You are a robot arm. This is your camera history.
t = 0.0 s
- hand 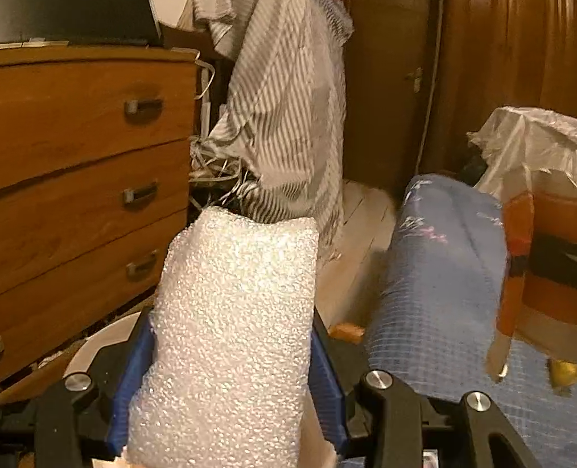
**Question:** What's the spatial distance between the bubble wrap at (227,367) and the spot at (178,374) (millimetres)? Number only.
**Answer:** 12

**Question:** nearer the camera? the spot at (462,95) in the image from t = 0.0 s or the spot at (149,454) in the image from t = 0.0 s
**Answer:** spot at (149,454) in the image from t = 0.0 s

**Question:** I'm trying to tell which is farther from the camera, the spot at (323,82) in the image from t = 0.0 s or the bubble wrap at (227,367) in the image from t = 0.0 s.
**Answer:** spot at (323,82) in the image from t = 0.0 s

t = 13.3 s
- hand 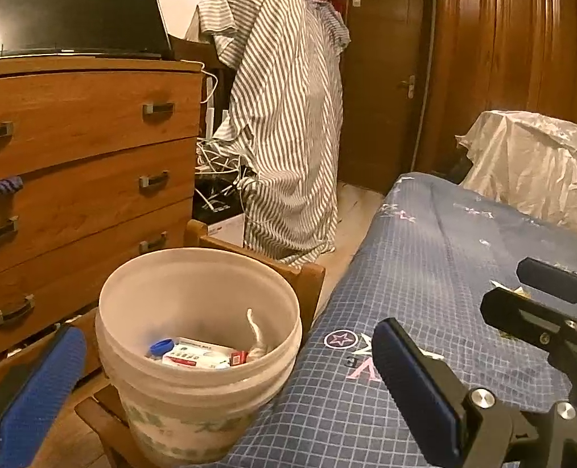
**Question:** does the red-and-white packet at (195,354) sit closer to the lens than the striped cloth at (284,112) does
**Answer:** Yes.

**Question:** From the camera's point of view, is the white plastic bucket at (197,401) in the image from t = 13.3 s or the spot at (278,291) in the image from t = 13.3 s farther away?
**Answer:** spot at (278,291) in the image from t = 13.3 s

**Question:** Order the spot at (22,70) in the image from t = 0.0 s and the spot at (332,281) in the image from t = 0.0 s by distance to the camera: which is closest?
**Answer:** spot at (22,70) in the image from t = 0.0 s

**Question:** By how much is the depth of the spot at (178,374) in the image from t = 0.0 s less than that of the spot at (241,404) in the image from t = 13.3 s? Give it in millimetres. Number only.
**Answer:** 233

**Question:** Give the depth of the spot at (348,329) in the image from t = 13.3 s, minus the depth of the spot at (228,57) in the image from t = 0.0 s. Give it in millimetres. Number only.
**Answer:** -836

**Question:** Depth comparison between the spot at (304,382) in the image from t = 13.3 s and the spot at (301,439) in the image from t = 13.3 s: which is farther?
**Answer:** spot at (304,382) in the image from t = 13.3 s

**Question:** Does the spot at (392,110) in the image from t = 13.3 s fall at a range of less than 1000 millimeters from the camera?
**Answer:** No.

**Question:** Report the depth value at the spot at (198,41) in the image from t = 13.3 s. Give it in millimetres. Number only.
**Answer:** 1314

